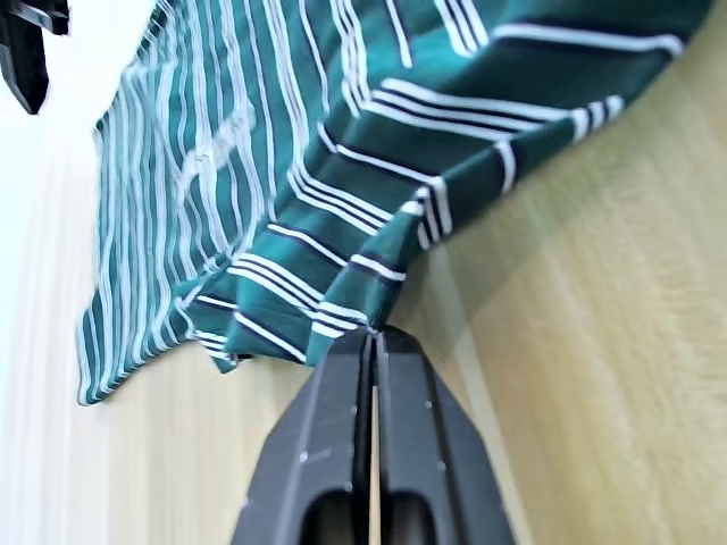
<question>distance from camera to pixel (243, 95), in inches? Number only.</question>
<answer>7.5</answer>
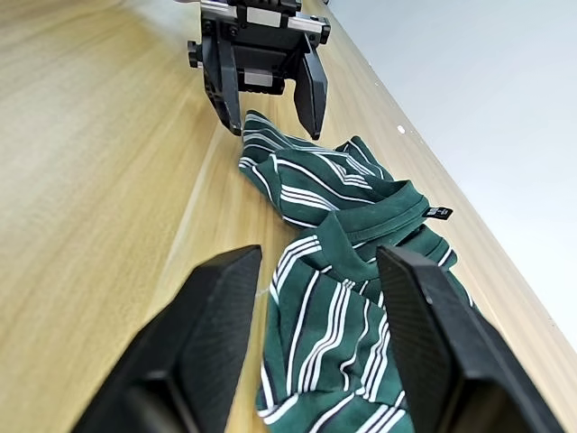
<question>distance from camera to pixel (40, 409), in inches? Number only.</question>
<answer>3.7</answer>
